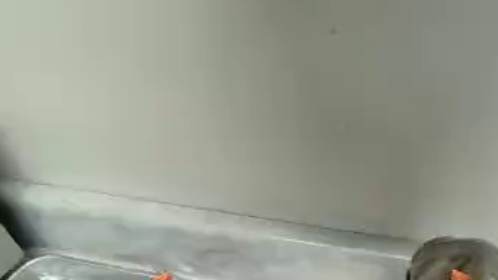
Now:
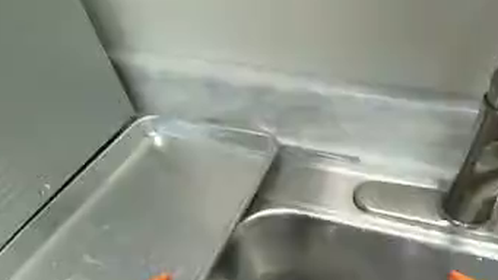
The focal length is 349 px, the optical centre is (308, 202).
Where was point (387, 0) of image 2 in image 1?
[300, 149]
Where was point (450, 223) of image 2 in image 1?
out of view
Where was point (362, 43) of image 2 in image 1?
[279, 186]
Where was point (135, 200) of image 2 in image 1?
out of view
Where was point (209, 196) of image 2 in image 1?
out of view
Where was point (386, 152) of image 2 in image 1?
out of view
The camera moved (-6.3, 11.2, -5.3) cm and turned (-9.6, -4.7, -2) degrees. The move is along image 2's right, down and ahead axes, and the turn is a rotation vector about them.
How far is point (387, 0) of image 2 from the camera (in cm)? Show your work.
Same point in image 1: (300, 149)
Lens distortion: small
Without the rotation = (300, 149) rotated by (9.6, 4.7, 2) degrees = (332, 87)
Shift in y = 87 − 0 = 87 px
Pixels from centre = 87 − 202 = -115 px
Depth = (focal length × move down − pixels from centre × move ahead) ÷ shift = (349 × 11.2 − (-115) × (-5.3)) ÷ 87 = (3908.8 − 609.5) ÷ 87 = 3299.3 ÷ 87 = 37.9 cm
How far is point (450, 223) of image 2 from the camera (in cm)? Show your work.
Same point in image 1: out of view, so can't triangulate
Estimated depth ≈ 40.9 cm
